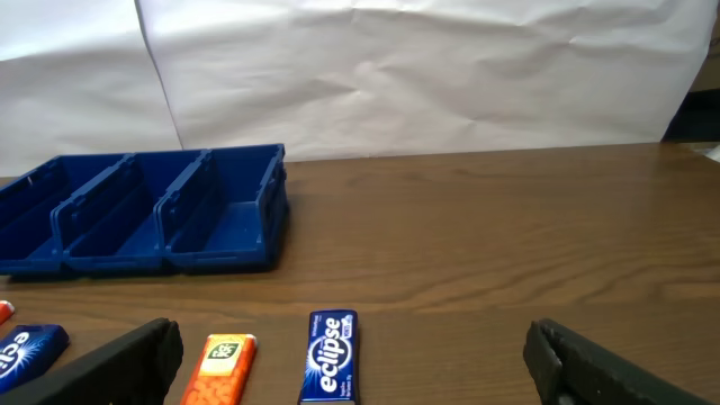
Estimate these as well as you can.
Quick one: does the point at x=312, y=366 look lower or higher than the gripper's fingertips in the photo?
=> Lower.
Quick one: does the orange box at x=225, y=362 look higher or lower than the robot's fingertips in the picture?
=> Lower.
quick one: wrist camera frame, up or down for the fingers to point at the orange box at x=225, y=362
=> Down.
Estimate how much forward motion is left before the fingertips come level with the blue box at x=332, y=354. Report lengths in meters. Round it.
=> 0.11 m.
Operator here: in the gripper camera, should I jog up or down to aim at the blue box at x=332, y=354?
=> Down.
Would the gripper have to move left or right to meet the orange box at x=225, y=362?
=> Left.
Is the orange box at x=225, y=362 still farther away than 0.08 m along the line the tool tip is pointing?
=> Yes.
